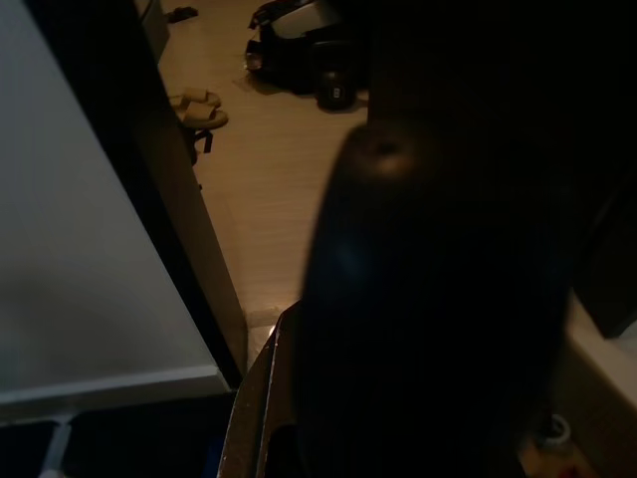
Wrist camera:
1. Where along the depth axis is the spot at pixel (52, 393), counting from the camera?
Looks like 0.803 metres.
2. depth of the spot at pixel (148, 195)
0.478 metres from the camera.
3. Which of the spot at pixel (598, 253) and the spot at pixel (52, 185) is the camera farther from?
The spot at pixel (598, 253) sits farther back.
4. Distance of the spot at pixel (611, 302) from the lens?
Roughly 0.937 metres.
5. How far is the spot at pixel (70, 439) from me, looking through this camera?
Approximately 0.837 metres.
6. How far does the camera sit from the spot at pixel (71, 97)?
The depth is 0.383 metres.
